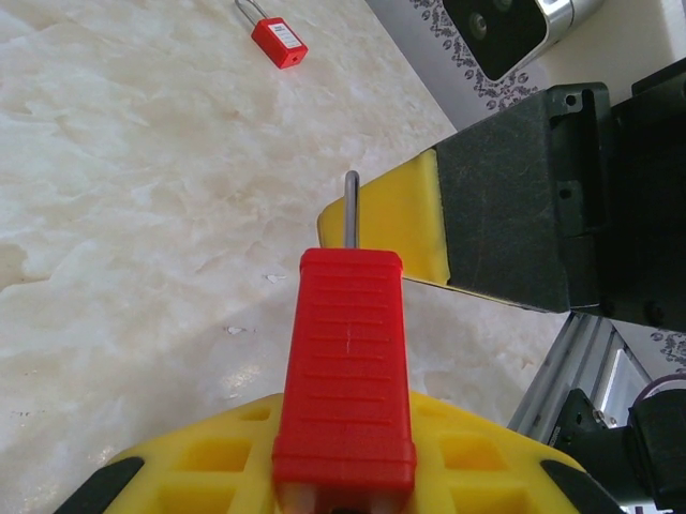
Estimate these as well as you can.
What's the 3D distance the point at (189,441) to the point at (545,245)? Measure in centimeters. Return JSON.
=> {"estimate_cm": 9.3}
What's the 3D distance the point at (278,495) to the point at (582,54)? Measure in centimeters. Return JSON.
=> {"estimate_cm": 15.2}
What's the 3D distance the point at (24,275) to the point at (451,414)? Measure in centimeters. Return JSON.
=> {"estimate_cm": 22.5}
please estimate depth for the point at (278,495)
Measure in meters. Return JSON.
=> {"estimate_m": 0.063}
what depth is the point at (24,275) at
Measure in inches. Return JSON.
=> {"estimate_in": 8.3}
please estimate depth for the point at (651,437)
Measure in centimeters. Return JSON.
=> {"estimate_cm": 32.3}
